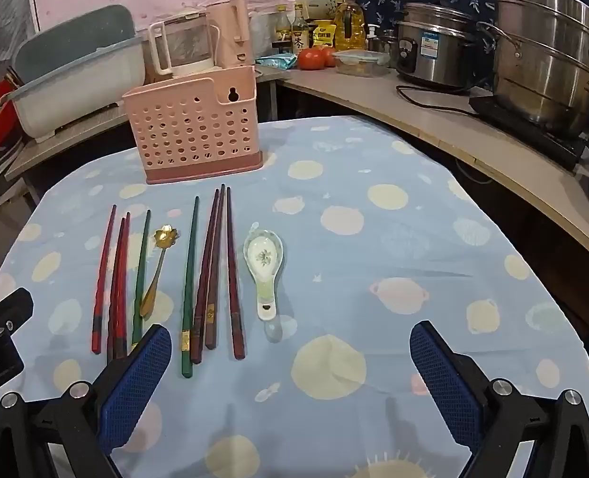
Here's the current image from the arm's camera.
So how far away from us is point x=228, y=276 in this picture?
About 0.265 m from the camera.
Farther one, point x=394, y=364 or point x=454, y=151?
The more distant is point x=454, y=151.
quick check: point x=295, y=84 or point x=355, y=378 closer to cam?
The nearer one is point x=355, y=378.
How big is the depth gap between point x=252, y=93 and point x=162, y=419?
Something like 0.221 m.
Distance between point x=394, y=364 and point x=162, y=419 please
0.173 m
